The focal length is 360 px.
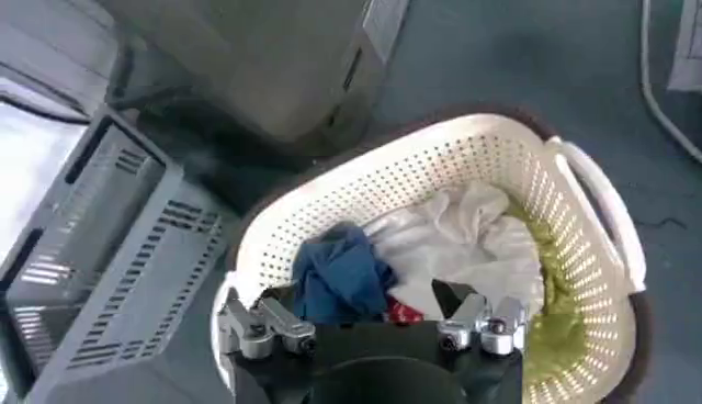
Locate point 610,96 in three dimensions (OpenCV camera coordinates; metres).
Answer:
(0.418, -0.169, 0.573)

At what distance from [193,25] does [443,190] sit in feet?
1.26

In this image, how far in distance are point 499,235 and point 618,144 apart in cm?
25.6

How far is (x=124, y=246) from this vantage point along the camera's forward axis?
1.816 ft

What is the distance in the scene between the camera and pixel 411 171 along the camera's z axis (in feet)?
1.63

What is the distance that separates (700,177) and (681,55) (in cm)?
19.4

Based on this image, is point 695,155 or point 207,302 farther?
point 207,302

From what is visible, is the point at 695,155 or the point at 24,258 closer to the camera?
the point at 695,155

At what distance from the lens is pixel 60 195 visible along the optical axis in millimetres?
740

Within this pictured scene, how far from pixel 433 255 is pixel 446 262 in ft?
0.07

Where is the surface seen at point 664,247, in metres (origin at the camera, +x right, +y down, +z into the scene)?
(0.431, 0.062, 0.490)

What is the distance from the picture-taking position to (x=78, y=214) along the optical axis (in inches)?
30.31

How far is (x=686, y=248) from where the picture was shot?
1.578ft

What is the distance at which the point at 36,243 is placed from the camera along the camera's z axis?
2.383 ft

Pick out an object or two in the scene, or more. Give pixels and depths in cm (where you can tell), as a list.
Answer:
- green cloth (555, 317)
- white basket (572, 208)
- blue cloth (340, 275): 50.2 cm
- floor (494, 55): 67.8 cm
- grey crate (110, 275)
- white cloth (461, 232)

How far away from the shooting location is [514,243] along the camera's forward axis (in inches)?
18.77

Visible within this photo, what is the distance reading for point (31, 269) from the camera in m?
0.73
